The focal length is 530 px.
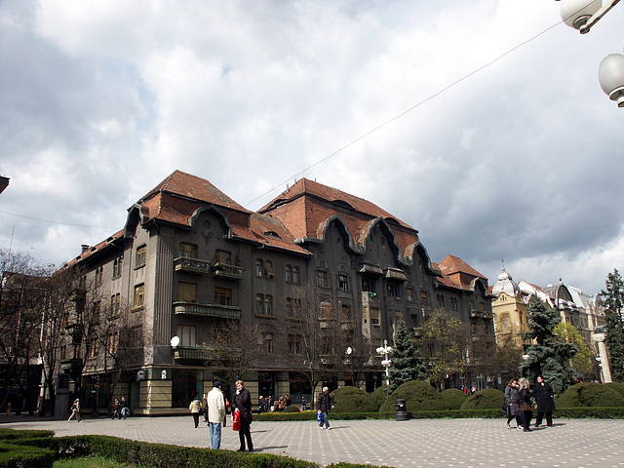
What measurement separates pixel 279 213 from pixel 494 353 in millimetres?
28347

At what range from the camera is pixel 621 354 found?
2313 inches

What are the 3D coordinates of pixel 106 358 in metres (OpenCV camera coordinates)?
(-15.37, 9.31, 39.88)

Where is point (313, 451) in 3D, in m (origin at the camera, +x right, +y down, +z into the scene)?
(0.04, 5.57, 13.62)

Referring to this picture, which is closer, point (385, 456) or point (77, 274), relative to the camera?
point (385, 456)

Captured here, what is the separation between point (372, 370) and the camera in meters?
47.7

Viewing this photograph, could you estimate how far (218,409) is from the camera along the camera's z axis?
13492mm

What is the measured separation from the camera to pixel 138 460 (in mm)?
12000

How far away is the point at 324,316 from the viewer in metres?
43.6

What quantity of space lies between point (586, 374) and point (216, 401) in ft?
259

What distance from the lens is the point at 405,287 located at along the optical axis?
56.2 meters

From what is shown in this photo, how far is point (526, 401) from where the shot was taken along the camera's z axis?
56.1 feet

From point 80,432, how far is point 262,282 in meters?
22.1

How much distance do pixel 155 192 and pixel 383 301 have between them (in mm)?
24568

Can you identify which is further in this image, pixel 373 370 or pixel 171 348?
pixel 373 370

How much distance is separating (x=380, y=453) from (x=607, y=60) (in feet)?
32.2

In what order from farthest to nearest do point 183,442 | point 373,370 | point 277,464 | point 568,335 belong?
1. point 568,335
2. point 373,370
3. point 183,442
4. point 277,464

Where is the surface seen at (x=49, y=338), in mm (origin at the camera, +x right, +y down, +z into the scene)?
(-19854, 7920, 40219)

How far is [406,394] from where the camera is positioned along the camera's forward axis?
25922mm

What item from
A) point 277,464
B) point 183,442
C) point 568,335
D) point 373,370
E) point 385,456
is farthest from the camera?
point 568,335

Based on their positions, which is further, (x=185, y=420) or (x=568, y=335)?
(x=568, y=335)

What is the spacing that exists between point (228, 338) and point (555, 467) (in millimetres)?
30835

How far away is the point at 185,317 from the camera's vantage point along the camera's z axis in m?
37.7
